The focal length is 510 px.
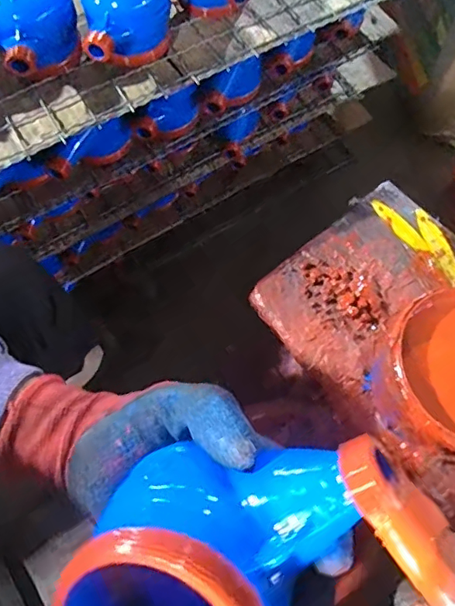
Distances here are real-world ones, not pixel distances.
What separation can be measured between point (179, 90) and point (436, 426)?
0.404m

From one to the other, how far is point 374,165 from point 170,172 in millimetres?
431

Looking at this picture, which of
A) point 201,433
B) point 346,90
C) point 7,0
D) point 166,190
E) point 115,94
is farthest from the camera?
point 346,90

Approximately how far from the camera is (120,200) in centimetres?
66.8

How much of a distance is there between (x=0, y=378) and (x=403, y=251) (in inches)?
20.27

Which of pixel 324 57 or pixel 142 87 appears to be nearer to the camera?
pixel 142 87

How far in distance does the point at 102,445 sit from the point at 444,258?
505 millimetres

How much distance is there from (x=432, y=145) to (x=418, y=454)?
1.852ft

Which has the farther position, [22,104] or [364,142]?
[364,142]

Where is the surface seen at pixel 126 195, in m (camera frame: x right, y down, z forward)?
(-0.133, -0.147, 0.666)

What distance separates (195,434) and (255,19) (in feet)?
1.580

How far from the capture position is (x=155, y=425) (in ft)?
0.785

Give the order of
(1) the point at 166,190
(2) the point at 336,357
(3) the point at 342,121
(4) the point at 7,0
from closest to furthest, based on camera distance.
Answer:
(4) the point at 7,0, (2) the point at 336,357, (1) the point at 166,190, (3) the point at 342,121

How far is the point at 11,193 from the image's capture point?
0.545 metres

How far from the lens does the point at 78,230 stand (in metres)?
0.640

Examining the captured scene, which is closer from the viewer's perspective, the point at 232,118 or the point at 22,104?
the point at 22,104

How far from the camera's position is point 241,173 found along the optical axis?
0.823 m

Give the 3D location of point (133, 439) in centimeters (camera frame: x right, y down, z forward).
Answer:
(-4.3, 6.0, 24.5)

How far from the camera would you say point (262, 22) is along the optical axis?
527 millimetres

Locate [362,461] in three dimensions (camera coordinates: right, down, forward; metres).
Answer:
(0.049, 0.055, 0.196)

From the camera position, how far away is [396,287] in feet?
2.094

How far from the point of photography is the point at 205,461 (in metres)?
0.225

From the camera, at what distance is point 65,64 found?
1.589 feet
